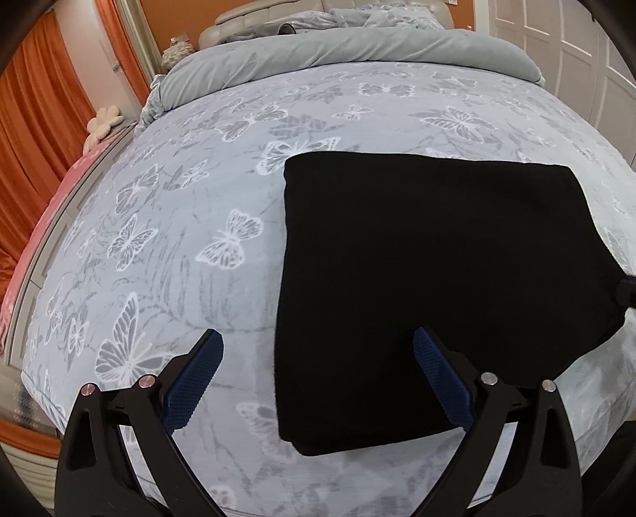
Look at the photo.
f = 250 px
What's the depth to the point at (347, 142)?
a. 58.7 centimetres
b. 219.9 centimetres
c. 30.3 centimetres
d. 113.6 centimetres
c. 30.3 centimetres
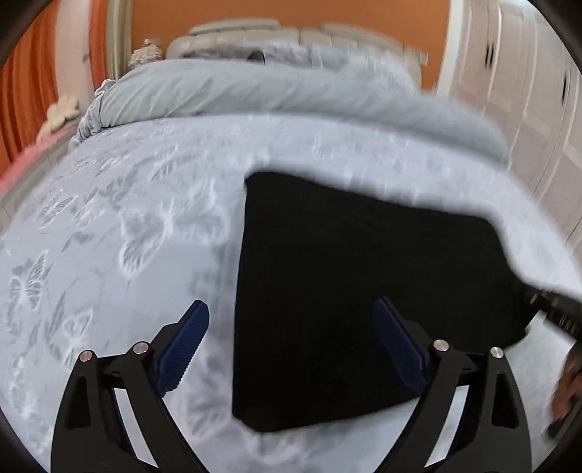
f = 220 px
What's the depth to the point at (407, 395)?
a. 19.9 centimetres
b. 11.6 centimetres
b. 11.6 centimetres
